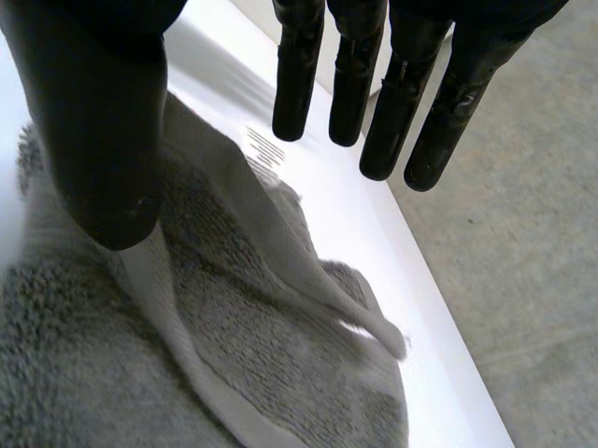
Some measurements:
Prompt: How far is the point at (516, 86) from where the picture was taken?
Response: It's roughly 63.8 centimetres from the lens.

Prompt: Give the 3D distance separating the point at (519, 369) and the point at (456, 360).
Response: 10.7 centimetres or so.

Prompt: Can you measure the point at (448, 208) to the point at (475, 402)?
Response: About 31.6 centimetres, straight-line.

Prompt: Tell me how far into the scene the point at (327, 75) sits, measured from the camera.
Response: I'd estimate 72.5 centimetres.

